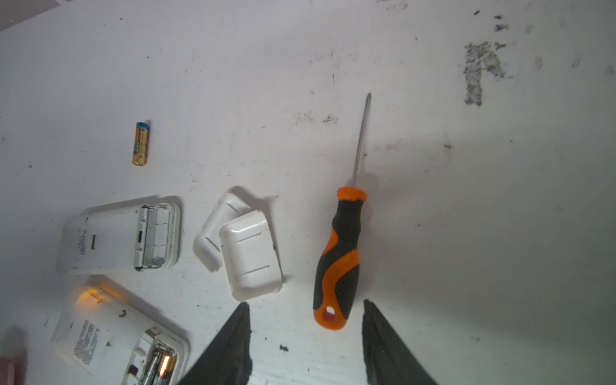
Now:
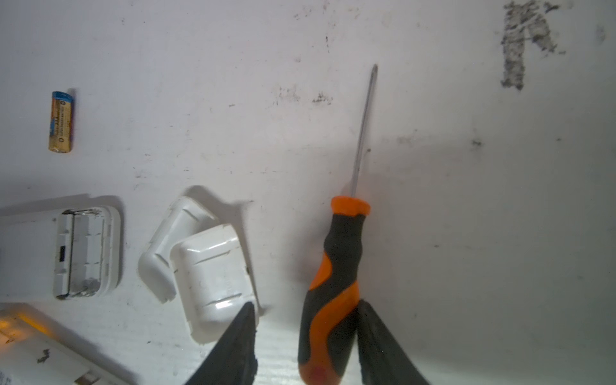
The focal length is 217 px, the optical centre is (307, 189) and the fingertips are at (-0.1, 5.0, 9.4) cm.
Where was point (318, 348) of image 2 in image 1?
[329, 295]
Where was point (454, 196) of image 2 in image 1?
[432, 186]
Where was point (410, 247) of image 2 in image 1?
[399, 226]
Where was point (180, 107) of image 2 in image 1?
[225, 130]
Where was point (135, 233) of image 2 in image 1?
[190, 223]
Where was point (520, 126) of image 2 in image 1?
[481, 132]
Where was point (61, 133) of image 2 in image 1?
[141, 151]
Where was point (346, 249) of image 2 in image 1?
[349, 225]
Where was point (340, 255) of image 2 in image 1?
[344, 229]
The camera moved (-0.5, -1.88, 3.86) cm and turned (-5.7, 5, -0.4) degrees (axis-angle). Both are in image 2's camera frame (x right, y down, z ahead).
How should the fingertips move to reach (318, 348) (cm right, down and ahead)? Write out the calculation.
Same point in image 1: (329, 295)
Lens distortion: small
With the camera's turn undone = (329, 295) rotated by (5.7, -5, 0.4) degrees = (309, 269)
Parallax in y = 269 - 348 = -79 px
Pixels from centre = 269 - 189 = 80 px
Depth = (focal length * move down - pixels from centre * move ahead) / parallax = (217 * (-1.88) - 80 * 3.86) / (-79) = (-407.96 - 308.8) / (-79) = -716.76 / (-79) = 9.1 cm
Right of the camera ≈ 0.5 cm
Down from the camera ≈ 6.3 cm
From the fingertips = (right, down, depth) - fingertips = (0.5, 6.3, 9.1) - (-0.1, 5.0, 9.4) = (0.6, 1.3, -0.3) cm
Between the fingers? yes
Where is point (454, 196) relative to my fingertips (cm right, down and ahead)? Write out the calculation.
Same point in image 1: (432, 186)
Lens distortion: small
With the camera's turn undone = (432, 186) rotated by (5.7, -5, 0.4) degrees = (409, 166)
Parallax in x = 409 - 454 = -45 px
Pixels from centre = 409 - 307 = 102 px
Depth = (focal length * move right - pixels from centre * move ahead) / parallax = (217 * (-0.5) - 102 * 3.86) / (-45) = (-108.5 - 393.72) / (-45) = -502.22 / (-45) = 11.2 cm
Right of the camera = (x - centre x) * depth / focal length = (454 - 307) * 11.2 / 217 = 7.6 cm
Down from the camera = (y - centre y) * depth / focal length = (196 - 189) * 11.2 / 217 = 0.4 cm
From the fingertips = (right, down, depth) - fingertips = (7.6, 0.4, 11.2) - (-0.1, 5.0, 9.4) = (7.7, -4.6, 1.8) cm
Between the fingers? no
